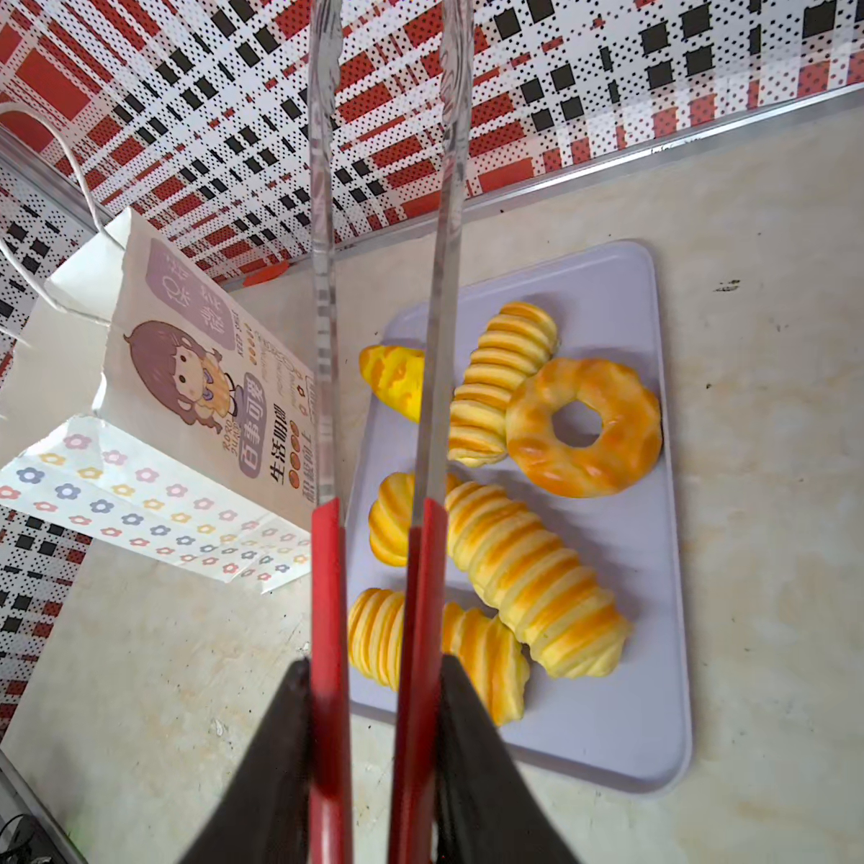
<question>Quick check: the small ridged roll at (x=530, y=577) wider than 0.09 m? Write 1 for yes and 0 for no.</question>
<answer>0</answer>
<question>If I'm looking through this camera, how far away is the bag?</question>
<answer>Roughly 0.300 m.</answer>
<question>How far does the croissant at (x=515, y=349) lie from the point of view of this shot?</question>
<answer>Roughly 0.401 m.</answer>
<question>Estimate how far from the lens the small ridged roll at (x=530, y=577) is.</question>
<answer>Roughly 0.303 m.</answer>
